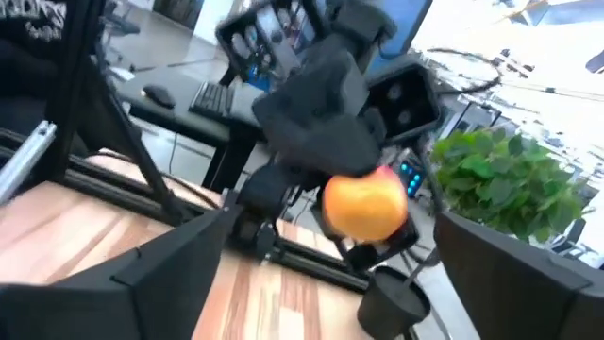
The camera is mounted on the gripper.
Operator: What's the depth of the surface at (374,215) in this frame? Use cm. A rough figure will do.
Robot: 11
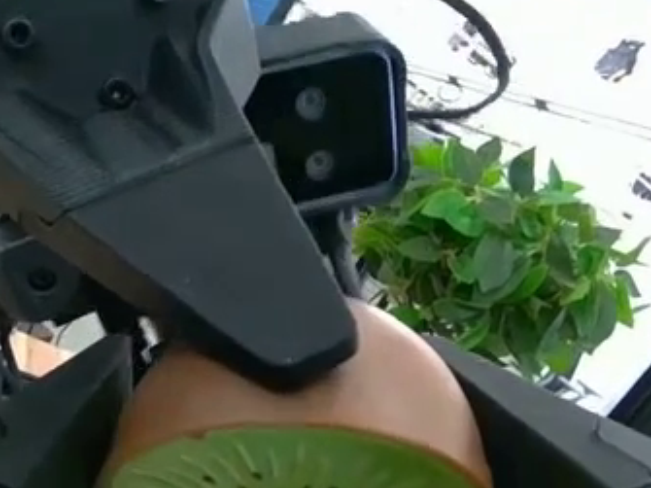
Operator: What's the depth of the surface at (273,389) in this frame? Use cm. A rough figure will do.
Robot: 7
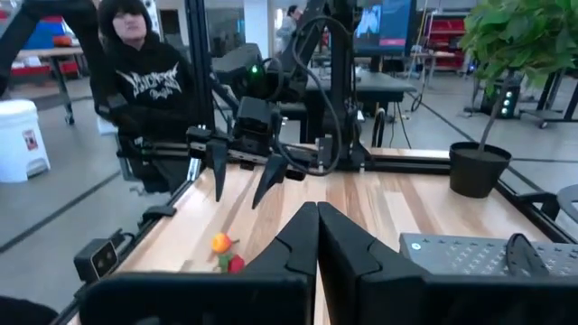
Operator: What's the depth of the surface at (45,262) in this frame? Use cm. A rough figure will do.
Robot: 159
